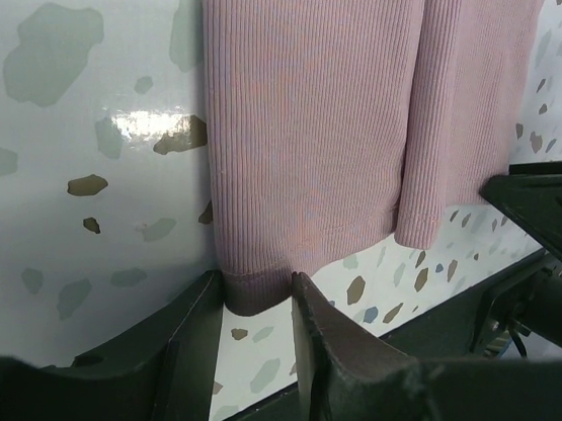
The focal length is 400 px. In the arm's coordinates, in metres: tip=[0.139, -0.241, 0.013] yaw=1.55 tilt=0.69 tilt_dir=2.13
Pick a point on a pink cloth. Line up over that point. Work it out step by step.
Pink cloth: at (364, 88)
Spot straight below the gripper: (255, 278)
Error right in the image: about 0.050 m
Error up in the image: about 0.064 m
Image right, in the arm's axes = (cos(yaw), sin(yaw)) = (cos(1.55), sin(1.55)) = (0.021, 1.000)
Image up, in the arm's axes = (-sin(yaw), cos(yaw)) = (-1.000, 0.021)
Move = error right * image right + error up * image up = 0.050 * (0.021, 1.000) + 0.064 * (-1.000, 0.021) = (-0.063, 0.051) m
New position = tip + move = (0.139, -0.241) + (-0.063, 0.051) = (0.076, -0.190) m
Distance to move = sqrt((-0.063)^2 + 0.051^2) = 0.081 m
Lined up to begin with (within 0.02 m)? 0.081 >= 0.02, so no
